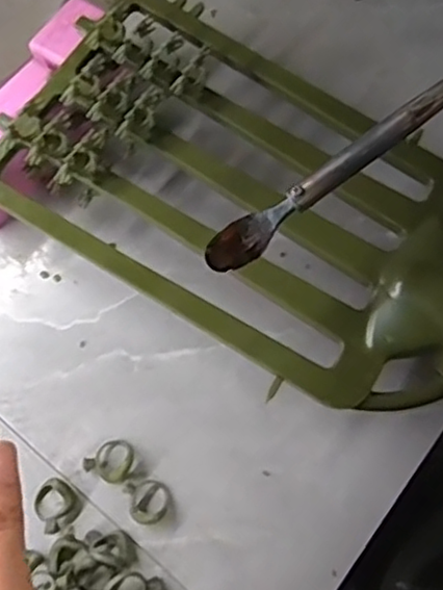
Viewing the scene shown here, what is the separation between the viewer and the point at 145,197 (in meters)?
0.43

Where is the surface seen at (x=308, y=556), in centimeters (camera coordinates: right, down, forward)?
(5.5, 15.7, 42.8)

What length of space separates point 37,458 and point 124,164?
0.697 ft

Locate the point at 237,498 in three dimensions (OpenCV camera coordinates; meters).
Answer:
(0.012, 0.125, 0.440)

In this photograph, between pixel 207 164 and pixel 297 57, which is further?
pixel 297 57

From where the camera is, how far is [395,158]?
0.44m

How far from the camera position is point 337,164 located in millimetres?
347

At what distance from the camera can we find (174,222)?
0.43 metres

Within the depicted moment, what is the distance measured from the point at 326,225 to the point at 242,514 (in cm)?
18.7

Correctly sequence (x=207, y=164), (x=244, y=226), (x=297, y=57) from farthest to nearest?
(x=297, y=57) > (x=207, y=164) > (x=244, y=226)

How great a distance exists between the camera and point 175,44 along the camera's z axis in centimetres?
43.0

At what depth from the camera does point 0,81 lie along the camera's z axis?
19.38 inches

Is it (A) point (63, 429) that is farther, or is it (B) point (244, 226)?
(A) point (63, 429)

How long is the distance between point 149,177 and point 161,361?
0.454ft

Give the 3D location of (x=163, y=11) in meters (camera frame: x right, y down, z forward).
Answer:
(-0.040, -0.199, 0.457)

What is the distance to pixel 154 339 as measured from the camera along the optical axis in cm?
47.3

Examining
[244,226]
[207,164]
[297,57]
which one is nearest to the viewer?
[244,226]

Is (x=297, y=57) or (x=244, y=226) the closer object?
(x=244, y=226)

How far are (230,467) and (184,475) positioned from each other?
29mm

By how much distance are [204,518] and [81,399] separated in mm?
111

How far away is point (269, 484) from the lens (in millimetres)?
440

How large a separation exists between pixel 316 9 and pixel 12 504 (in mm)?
440

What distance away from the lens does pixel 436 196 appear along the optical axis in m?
0.42
